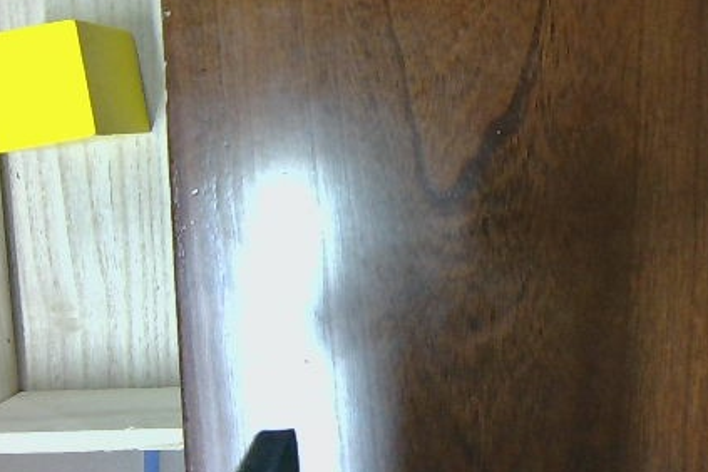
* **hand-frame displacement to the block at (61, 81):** Left 0.183 m, up 0.073 m, forward 0.169 m.
